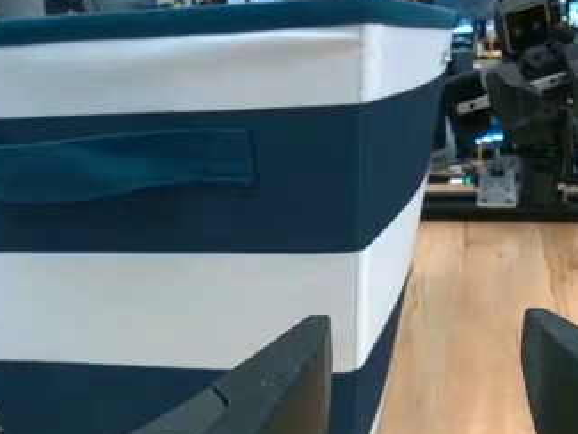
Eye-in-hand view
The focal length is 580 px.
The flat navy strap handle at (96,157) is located 19.6 cm from the end effector's fingertips.
